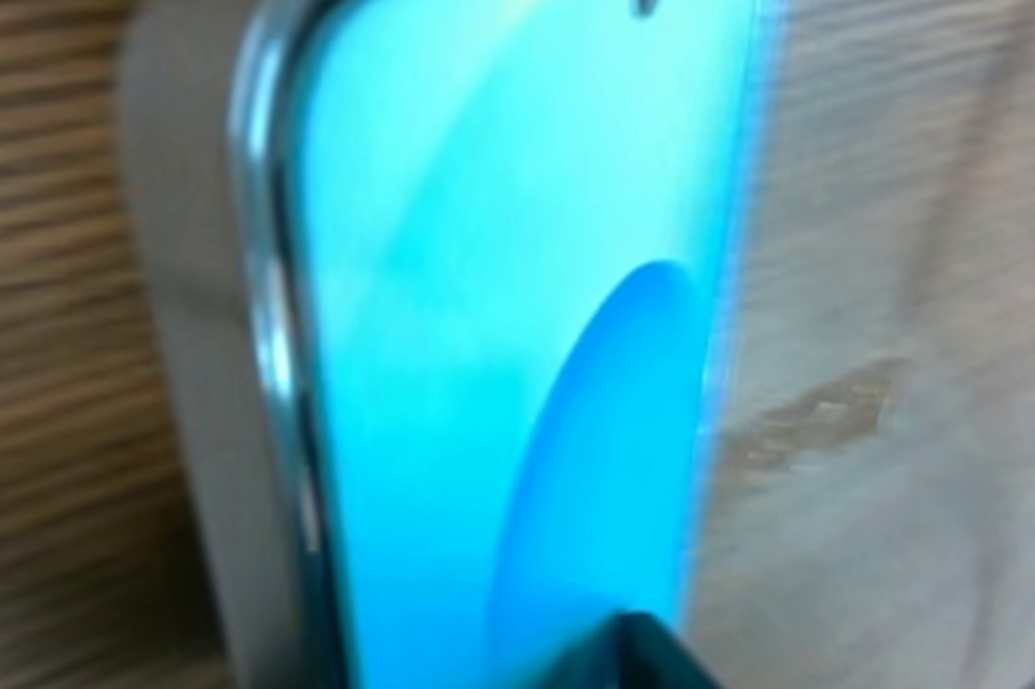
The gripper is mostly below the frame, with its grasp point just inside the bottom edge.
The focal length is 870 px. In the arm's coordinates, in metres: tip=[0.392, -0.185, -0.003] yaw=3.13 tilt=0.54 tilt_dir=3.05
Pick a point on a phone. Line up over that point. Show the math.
Phone: pixel (443, 230)
Going straight down, the gripper lands at: (485, 656)
Gap right in the picture ≈ -0.009 m
Gap up in the picture ≈ 0.054 m
Picture right, in the arm's axes = (cos(yaw), sin(yaw)) = (cos(3.13), sin(3.13)) = (-1.000, 0.012)
Picture up, in the arm's axes = (-sin(yaw), cos(yaw)) = (-0.012, -1.000)
Move = gap right × picture right + gap up × picture up = -0.009 × (-1.000, 0.012) + 0.054 × (-0.012, -1.000) = (0.008, -0.054) m
New position = tip + move = (0.392, -0.185) + (0.008, -0.054) = (0.400, -0.239) m
Distance to move = √(0.008² + (-0.054)²) = 0.055 m
Lined up already (within 0.02 m)? 0.055 ≥ 0.02, so no
